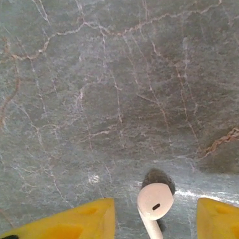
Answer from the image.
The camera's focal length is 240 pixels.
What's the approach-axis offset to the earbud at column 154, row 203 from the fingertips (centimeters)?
Moving straight along its axis, the tool tip reaches the level of the earbud at column 154, row 203 after 1.0 centimetres.
